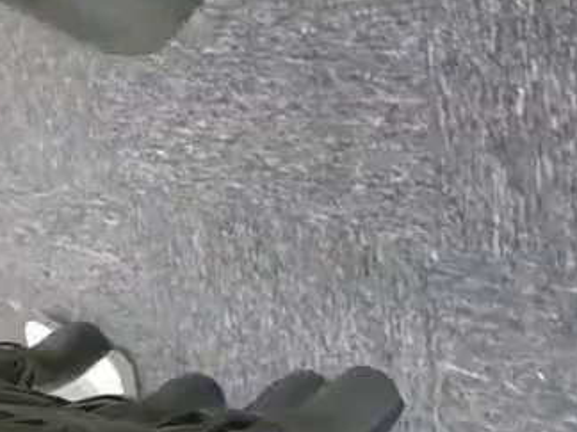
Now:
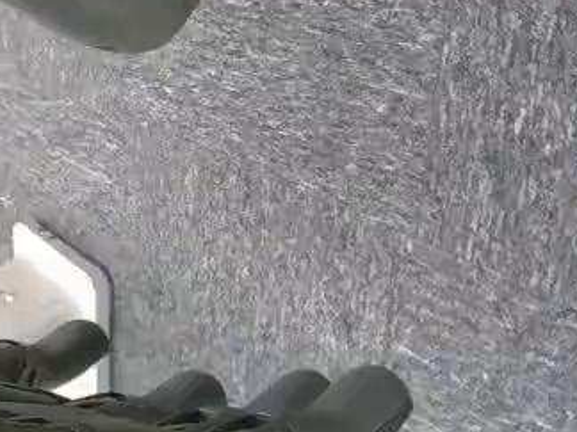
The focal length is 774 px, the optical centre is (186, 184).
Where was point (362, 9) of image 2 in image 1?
[341, 28]
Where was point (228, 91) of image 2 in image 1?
[222, 139]
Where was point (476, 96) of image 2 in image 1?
[471, 87]
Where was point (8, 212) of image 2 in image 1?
[18, 314]
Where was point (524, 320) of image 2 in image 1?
[569, 306]
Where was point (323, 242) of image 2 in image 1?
[344, 272]
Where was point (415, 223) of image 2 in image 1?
[436, 230]
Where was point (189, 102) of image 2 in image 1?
[185, 159]
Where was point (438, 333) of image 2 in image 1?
[483, 341]
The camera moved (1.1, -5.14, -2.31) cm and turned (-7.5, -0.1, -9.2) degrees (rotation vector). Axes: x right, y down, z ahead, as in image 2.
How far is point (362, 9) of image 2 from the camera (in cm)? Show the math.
Match in image 1: (341, 28)
Lens distortion: small
With the camera's turn undone = (341, 28) rotated by (7.5, 0.1, 9.2) degrees = (380, -52)
Shift in y = -52 - 9 = -61 px
Pixels from centre = -52 - 184 = -236 px
Depth = (focal length * move down - pixels from centre * move ahead) / shift = (774 * (-5.14) - (-236) * (-2.31)) / (-61) = (-3978.36 - 545.16) / (-61) = -4523.52 / (-61) = 74.2 cm
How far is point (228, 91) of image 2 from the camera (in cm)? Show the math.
Match in image 1: (222, 139)
Lens distortion: small
With the camera's turn undone = (222, 139) rotated by (7.5, 0.1, 9.2) degrees = (239, 43)
Shift in y = 43 - 91 = -48 px
Pixels from centre = 43 - 184 = -141 px
Depth = (focal length * move down - pixels from centre * move ahead) / shift = (774 * (-5.14) - (-141) * (-2.31)) / (-48) = (-3978.36 - 325.71) / (-48) = -4304.07 / (-48) = 89.7 cm
